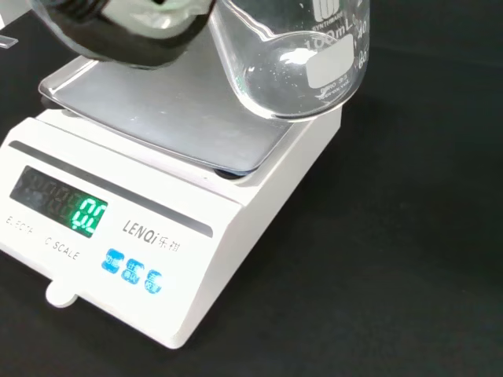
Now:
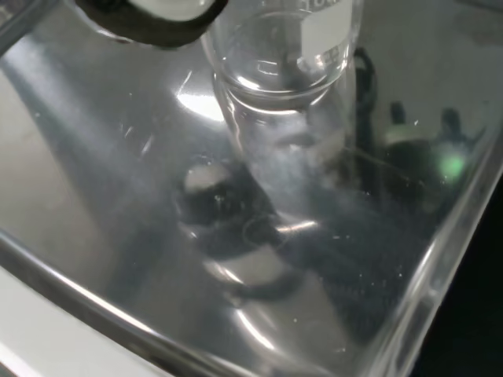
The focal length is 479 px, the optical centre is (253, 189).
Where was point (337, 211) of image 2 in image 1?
[253, 121]
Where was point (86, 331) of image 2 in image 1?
[145, 167]
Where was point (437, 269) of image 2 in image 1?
[288, 136]
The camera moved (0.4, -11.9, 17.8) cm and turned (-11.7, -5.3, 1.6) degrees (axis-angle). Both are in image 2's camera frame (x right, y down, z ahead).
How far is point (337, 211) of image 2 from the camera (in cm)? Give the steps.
Same point in image 1: (253, 121)
Lens distortion: small
Corrected for the turn = (253, 121) rotated by (11.7, 5.3, -1.6) degrees = (295, 16)
Shift in y = 16 - 211 = -195 px
Pixels from centre = 16 - 189 = -173 px
Depth = (focal length · move down - pixels from centre · move ahead) / shift = (479 · (-11.9) - (-173) · 17.8) / (-195) = (-5700.1 - (-3079.4)) / (-195) = -2620.7 / (-195) = 13.4 cm
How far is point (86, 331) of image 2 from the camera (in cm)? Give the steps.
Same point in image 1: (145, 167)
Lens distortion: small
Corrected for the turn = (145, 167) rotated by (11.7, 5.3, -1.6) degrees = (186, 70)
Shift in y = 70 - 331 = -261 px
Pixels from centre = 70 - 189 = -119 px
Depth = (focal length · move down - pixels from centre · move ahead) / shift = (479 · (-11.9) - (-119) · 17.8) / (-261) = (-5700.1 - (-2118.2)) / (-261) = -3581.9 / (-261) = 13.7 cm
